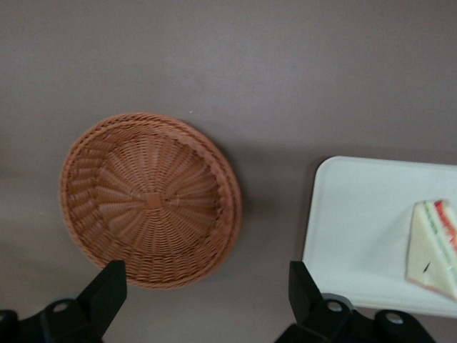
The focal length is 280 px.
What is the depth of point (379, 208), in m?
0.458
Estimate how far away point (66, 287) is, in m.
0.548
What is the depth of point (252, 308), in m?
0.524
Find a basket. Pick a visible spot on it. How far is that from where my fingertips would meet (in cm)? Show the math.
Where the fingertips would meet: pixel (209, 264), depth ≈ 16.3 cm
Basket: pixel (151, 198), depth ≈ 47.5 cm
Ahead = object depth - fingertip depth = 47.5 - 16.3 = 31.2 cm
Right of the fingertips ≈ -12.3 cm
Down from the fingertips ≈ -1.3 cm
Straight-line distance = √(ahead² + right² + down²) = √(31.2² + (-12.3)² + (-1.3)²) = 33.6 cm
